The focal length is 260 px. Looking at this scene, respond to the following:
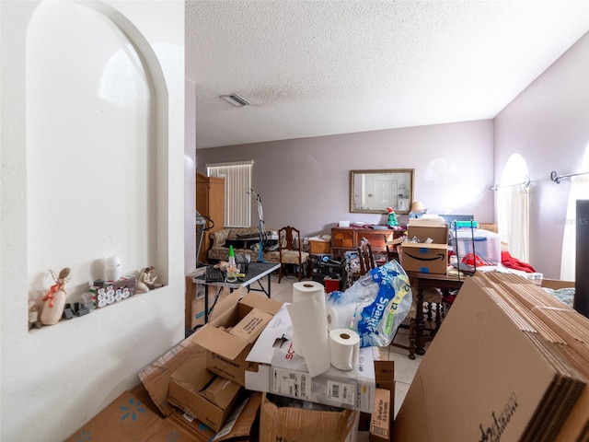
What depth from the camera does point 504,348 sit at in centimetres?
68

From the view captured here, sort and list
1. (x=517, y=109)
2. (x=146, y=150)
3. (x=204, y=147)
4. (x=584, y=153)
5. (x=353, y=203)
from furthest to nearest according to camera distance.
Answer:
(x=204, y=147) → (x=353, y=203) → (x=517, y=109) → (x=584, y=153) → (x=146, y=150)

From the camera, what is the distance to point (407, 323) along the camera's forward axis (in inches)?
111

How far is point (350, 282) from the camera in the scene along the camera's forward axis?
149 inches

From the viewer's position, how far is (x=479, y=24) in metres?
1.98

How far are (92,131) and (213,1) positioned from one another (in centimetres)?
139

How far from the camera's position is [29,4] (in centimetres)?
79

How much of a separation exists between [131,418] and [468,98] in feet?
14.4

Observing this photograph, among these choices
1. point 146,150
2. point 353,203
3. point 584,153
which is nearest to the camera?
point 146,150

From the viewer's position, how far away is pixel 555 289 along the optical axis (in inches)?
64.9

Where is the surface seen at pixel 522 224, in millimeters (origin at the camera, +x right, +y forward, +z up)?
(2667, 3047, -38)

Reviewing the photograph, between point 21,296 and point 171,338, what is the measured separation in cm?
68

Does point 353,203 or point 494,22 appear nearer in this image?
point 494,22

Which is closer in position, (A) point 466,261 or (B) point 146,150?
(B) point 146,150

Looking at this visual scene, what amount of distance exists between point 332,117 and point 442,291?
2.90 metres

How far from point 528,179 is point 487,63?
1.39 metres

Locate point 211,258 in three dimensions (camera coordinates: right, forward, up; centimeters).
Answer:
(-170, 530, -76)

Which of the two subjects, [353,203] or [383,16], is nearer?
[383,16]

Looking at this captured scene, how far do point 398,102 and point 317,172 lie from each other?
2.12m

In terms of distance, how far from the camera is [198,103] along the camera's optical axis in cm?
348

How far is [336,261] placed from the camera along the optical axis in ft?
13.4

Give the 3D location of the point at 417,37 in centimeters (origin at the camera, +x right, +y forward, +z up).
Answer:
(101, 213, 150)

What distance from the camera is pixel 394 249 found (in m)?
3.78
